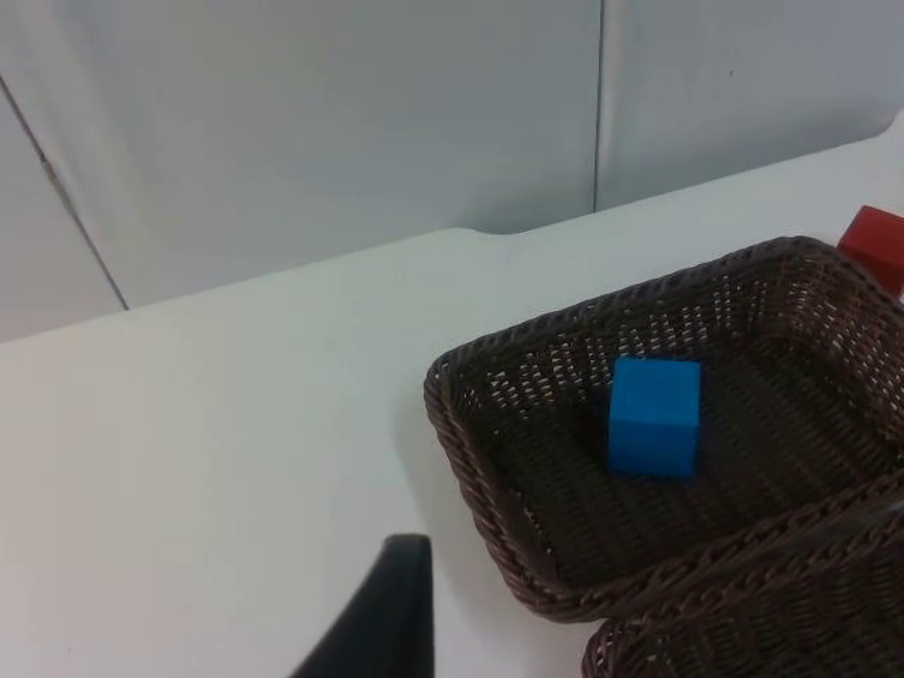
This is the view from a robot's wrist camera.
Wider than 3.7 centimetres? I mean the blue cube at (654, 410). yes
Report the longest visible dimension of the blue cube at (654, 410). A rough figure will do. Spell it out. seven centimetres
Which is the closer of the two, the red cube at (870, 240) or the blue cube at (654, 410)? the blue cube
